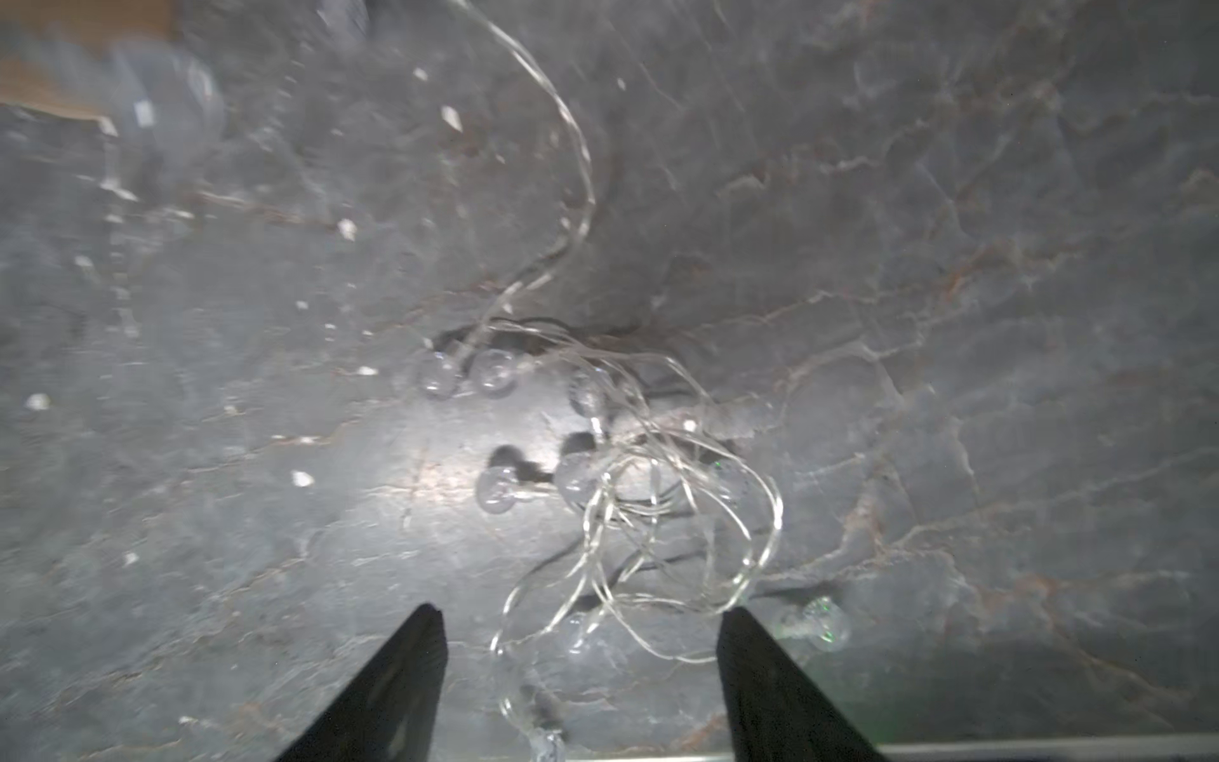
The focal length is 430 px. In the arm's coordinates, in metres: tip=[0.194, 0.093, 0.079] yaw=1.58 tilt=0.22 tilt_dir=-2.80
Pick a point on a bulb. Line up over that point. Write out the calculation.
Bulb: at (492, 369)
Spot straight below the gripper: (604, 470)
Offset right in the picture ≈ -0.042 m
Offset up in the picture ≈ 0.037 m
Picture right, in the arm's axes = (cos(yaw), sin(yaw)) = (cos(1.58), sin(1.58)) = (-0.009, 1.000)
Picture up, in the arm's axes = (-sin(yaw), cos(yaw)) = (-1.000, -0.009)
Move = offset right * picture right + offset up * picture up = -0.042 * (-0.009, 1.000) + 0.037 * (-1.000, -0.009) = (-0.037, -0.042) m
Goal = tip + move = (0.194, 0.093) + (-0.037, -0.042) = (0.157, 0.051) m
Length of the move = sqrt((-0.037)^2 + (-0.042)^2) = 0.056 m
Lined up already (within 0.02 m)? 0.056 >= 0.02, so no
